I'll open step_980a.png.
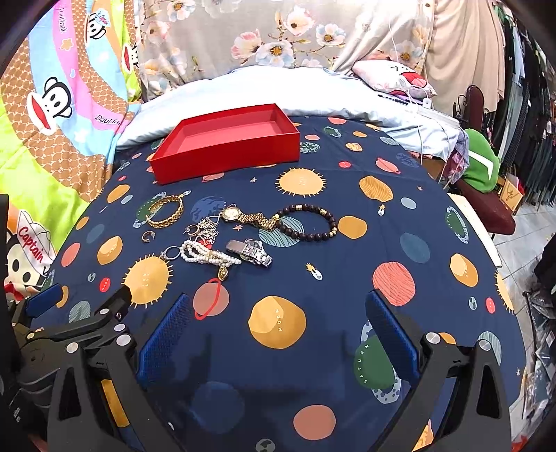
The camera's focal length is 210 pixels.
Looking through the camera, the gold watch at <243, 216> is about ten inches away.
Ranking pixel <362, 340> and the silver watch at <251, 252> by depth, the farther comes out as the silver watch at <251, 252>.
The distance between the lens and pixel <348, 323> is six inches.
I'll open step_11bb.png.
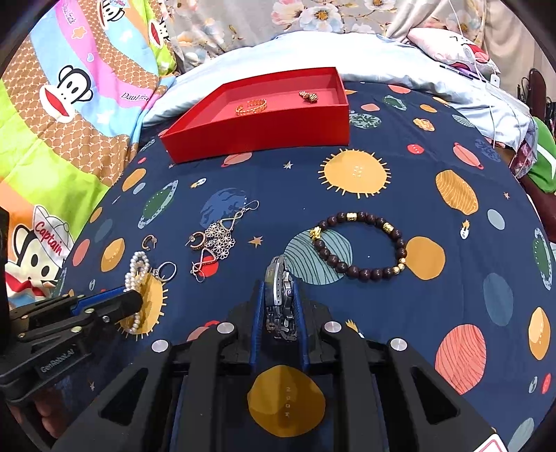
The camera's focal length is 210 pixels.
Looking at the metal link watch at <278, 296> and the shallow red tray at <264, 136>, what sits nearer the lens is the metal link watch.
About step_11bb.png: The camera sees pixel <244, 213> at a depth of eight inches.
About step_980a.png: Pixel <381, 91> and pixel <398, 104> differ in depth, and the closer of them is pixel <398, 104>.
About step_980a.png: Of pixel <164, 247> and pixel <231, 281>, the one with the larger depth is pixel <164, 247>.
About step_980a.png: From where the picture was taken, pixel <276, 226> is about ten inches away.
